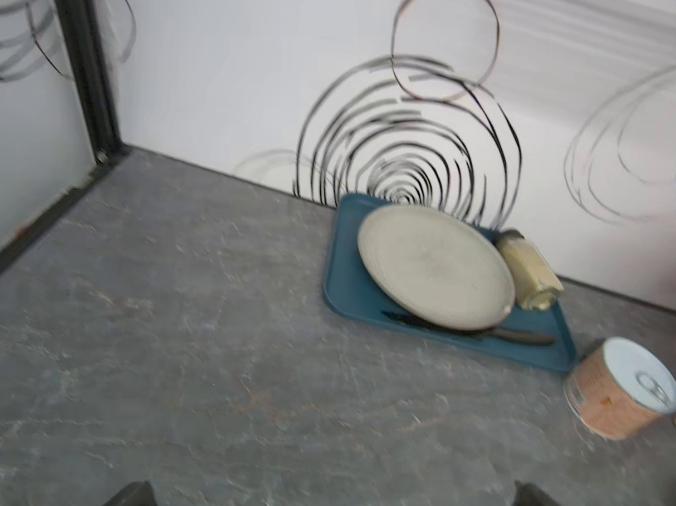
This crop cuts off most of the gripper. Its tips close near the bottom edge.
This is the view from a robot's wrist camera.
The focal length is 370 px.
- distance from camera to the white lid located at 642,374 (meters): 0.37
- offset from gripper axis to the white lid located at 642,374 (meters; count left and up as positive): [-0.31, -0.15]
